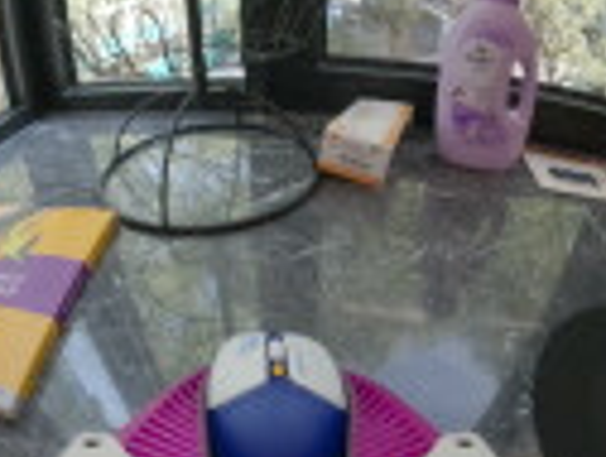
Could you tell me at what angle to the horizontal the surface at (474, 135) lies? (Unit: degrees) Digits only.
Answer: 89
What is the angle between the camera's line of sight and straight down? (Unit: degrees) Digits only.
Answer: 55
